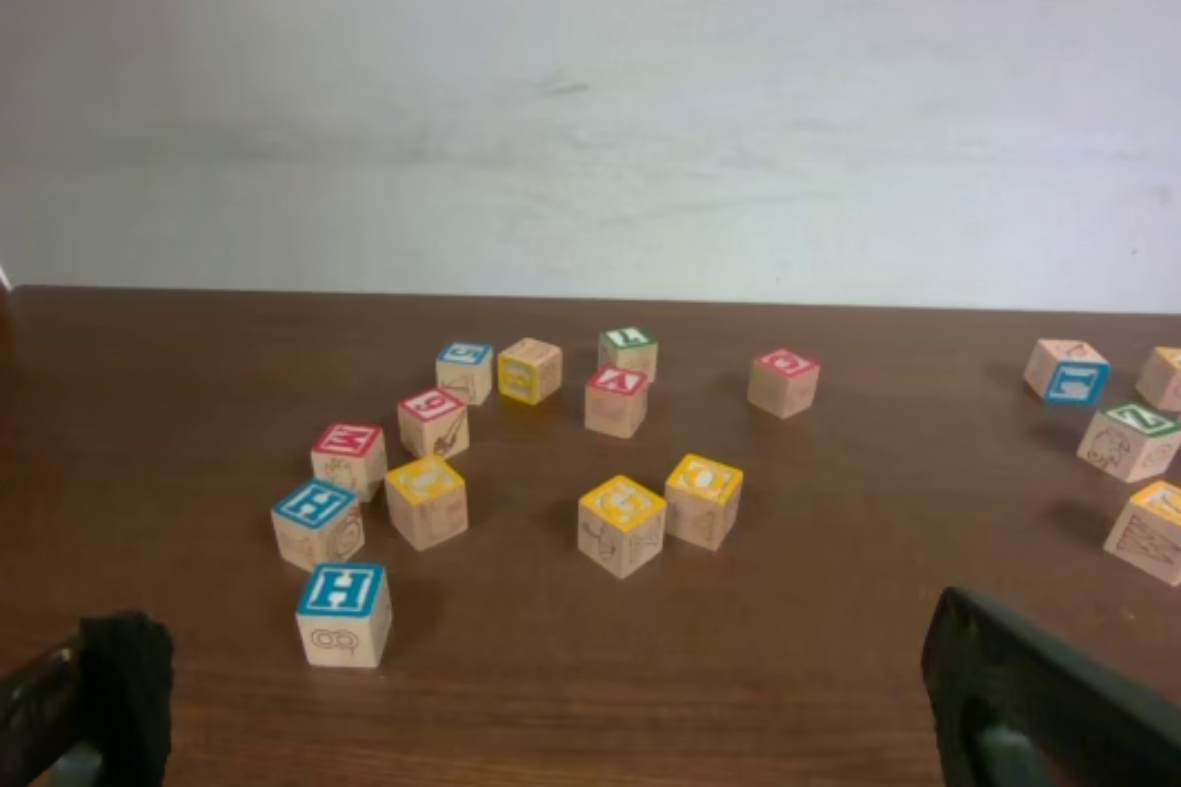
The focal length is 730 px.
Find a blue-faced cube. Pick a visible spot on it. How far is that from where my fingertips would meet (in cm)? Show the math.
Where the fingertips would meet: at (519, 645), depth ≈ 9.5 cm
Blue-faced cube: at (343, 608), depth ≈ 28.3 cm
Forward = object depth - fingertip depth = 28.3 - 9.5 = 18.8 cm
Right of the fingertips ≈ -7.1 cm
Down from the fingertips ≈ 5.2 cm
Total distance = sqrt(forward^2 + right^2 + down^2) = sqrt(18.8^2 + (-7.1)^2 + 5.2^2) = 20.8 cm
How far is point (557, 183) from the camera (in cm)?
58.7
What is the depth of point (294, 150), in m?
0.592
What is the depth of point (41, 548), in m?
0.367
